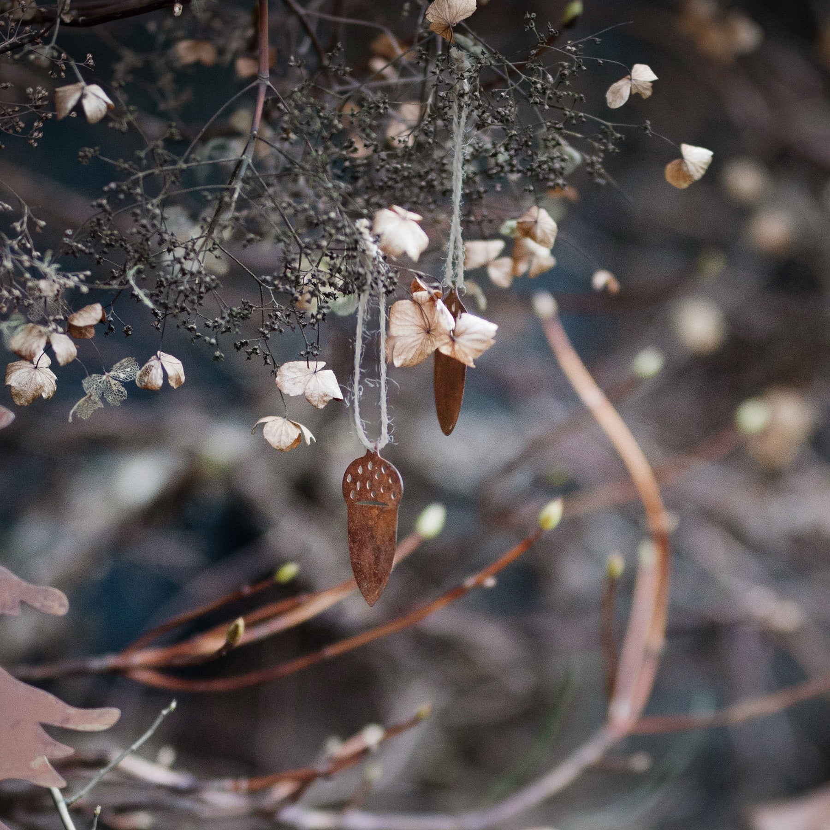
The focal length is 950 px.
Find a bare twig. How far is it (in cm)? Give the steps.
Position in the image: (122, 755)
Edge pixels: (67, 805), (175, 705)
Size in the image = √((175 − 67)² + (805 − 705)²) = 147 px
True size ≈ 5.0 cm
Distance = focal length × true size ÷ size in the image = 950 × 5.0 ÷ 147 = 32.3 cm
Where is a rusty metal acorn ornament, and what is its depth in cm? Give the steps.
Position in the image: (373, 469)
Edge pixels: (363, 220), (373, 601)
Size in the image = √((373 − 363)² + (601 − 220)²) = 381 px
True size ≈ 12.7 cm
Distance = focal length × true size ÷ size in the image = 950 × 12.7 ÷ 381 = 31.7 cm
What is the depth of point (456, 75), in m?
0.32
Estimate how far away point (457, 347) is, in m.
0.30
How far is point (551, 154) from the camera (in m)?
0.34
